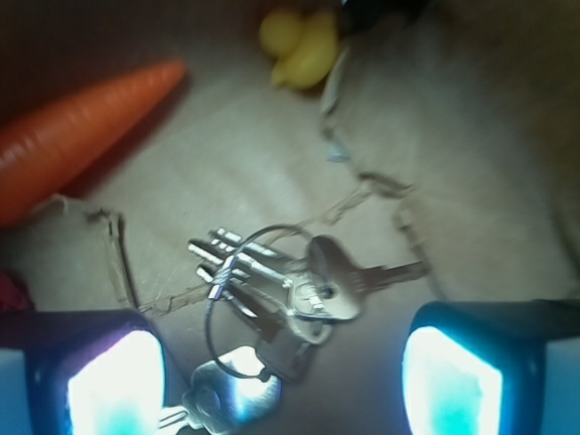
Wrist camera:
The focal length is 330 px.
How far is point 234,418 from where the picture was taken?
0.108 m
Where in the image can you see any silver keys?
281,297
